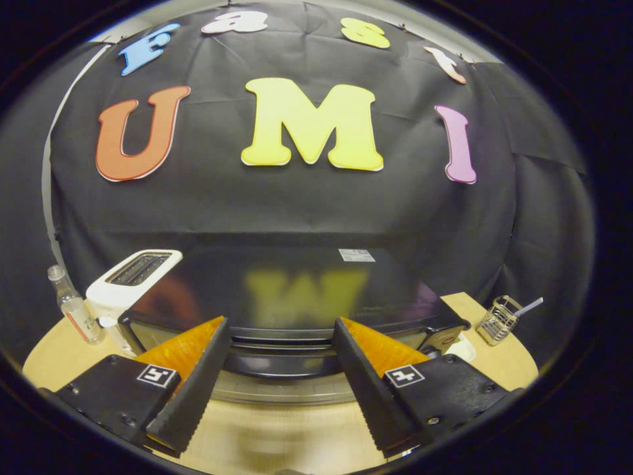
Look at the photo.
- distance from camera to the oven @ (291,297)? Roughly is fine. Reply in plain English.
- Relative to the camera, the oven @ (291,297) sits at a depth of 20 cm.
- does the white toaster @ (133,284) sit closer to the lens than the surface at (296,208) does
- Yes.
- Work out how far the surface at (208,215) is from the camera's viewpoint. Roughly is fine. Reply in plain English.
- The picture puts the surface at (208,215) at a depth of 46 cm.
